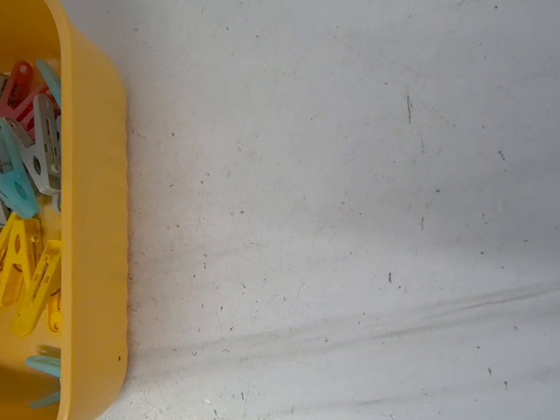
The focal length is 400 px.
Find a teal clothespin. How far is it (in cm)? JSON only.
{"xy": [13, 183], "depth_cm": 24.6}
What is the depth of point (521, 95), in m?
0.204
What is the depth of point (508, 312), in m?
0.203
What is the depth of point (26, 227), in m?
0.255
